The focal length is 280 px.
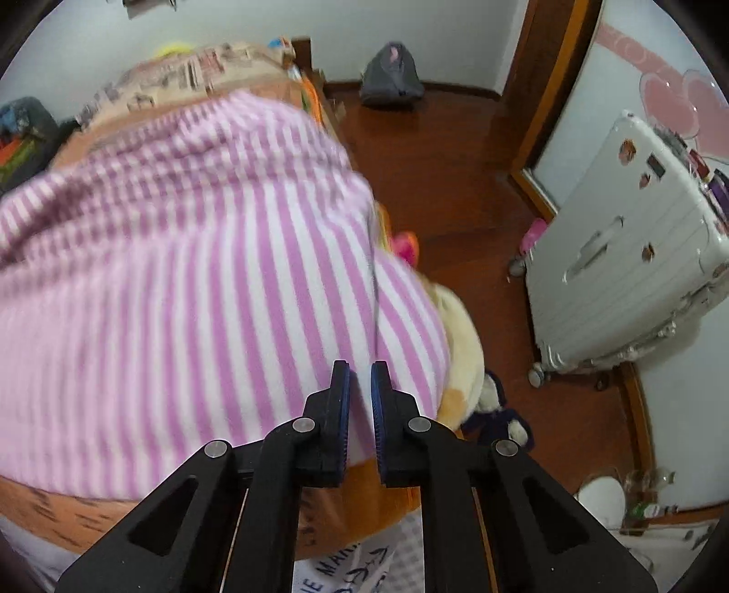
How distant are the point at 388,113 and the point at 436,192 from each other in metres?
0.67

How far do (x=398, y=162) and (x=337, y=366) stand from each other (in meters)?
1.09

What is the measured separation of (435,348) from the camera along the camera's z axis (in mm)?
150

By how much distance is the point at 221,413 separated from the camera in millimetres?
105

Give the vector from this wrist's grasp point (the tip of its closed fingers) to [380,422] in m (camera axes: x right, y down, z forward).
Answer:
(0.006, 0.001, -0.048)

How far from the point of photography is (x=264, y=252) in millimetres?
146

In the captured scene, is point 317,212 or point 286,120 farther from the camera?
point 286,120

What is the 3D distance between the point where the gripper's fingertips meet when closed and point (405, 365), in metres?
0.02

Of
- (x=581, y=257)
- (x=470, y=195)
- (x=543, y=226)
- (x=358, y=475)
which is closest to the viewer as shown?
(x=358, y=475)

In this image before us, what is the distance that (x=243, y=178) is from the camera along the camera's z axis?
7.04 inches

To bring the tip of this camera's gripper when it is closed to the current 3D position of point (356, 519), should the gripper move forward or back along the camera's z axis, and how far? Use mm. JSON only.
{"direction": "back", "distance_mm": 24}

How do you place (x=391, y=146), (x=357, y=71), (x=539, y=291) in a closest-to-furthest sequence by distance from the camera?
(x=539, y=291), (x=391, y=146), (x=357, y=71)

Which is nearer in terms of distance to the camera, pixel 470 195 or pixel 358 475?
pixel 358 475

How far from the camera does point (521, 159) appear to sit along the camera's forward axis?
2.992ft

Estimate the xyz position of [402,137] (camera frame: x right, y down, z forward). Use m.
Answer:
(0.202, -0.751, 1.109)

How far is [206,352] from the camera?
0.377 ft

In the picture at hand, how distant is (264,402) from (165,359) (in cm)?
5.4

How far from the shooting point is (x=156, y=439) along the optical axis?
0.09 metres

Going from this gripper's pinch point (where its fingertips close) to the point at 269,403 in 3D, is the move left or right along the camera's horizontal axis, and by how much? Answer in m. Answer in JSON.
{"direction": "left", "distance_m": 0.039}

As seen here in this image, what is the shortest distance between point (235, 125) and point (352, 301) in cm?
21.6

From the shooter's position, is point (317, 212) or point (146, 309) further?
point (317, 212)

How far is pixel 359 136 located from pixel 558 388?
123.1cm

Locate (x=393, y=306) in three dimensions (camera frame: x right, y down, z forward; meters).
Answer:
(0.019, 0.002, 0.152)

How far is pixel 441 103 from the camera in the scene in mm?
1367

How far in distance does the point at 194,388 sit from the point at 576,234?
2.351 ft

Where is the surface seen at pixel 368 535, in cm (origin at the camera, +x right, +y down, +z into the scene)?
(0.5, 12.0, 10.7)

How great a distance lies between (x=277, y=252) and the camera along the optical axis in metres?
0.15
